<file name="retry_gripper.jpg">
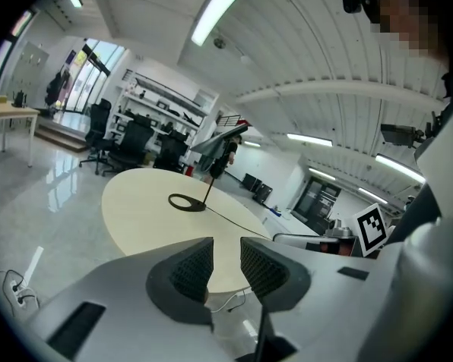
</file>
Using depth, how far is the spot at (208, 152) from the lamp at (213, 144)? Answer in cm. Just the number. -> 4.5
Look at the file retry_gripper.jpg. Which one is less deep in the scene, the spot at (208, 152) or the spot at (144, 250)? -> spot at (144, 250)
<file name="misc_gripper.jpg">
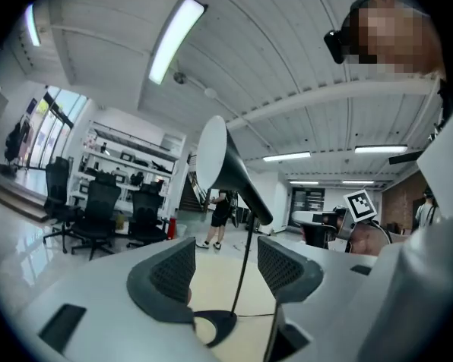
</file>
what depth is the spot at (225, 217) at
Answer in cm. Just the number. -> 230.5
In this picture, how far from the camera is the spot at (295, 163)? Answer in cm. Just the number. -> 361.0
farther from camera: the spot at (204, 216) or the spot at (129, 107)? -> spot at (204, 216)
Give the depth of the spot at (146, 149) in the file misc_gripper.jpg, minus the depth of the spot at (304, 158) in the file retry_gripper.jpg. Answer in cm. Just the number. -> -236.0
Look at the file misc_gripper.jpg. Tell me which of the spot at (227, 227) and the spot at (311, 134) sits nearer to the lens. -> spot at (311, 134)
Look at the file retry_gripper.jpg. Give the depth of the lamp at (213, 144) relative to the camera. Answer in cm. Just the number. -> 50.3
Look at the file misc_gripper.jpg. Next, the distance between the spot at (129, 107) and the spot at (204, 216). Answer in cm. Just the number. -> 467.2
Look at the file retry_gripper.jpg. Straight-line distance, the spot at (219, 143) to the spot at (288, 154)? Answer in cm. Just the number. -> 493.6
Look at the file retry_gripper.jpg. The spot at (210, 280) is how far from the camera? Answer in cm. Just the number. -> 23.8
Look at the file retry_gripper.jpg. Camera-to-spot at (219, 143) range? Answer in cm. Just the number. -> 51.4
